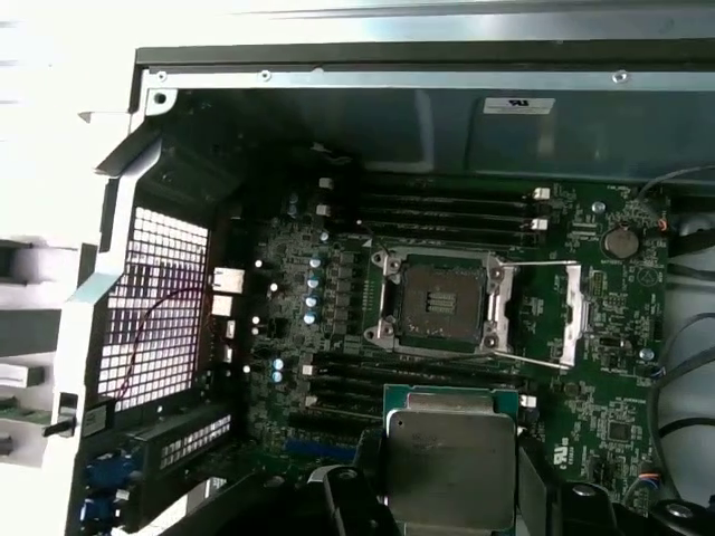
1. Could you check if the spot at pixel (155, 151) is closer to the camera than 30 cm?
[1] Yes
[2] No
[1] Yes
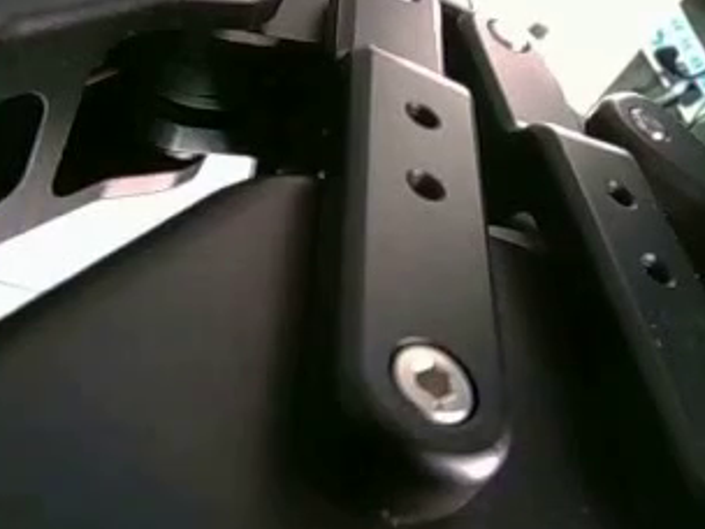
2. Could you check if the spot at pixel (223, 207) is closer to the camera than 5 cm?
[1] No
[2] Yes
[1] No
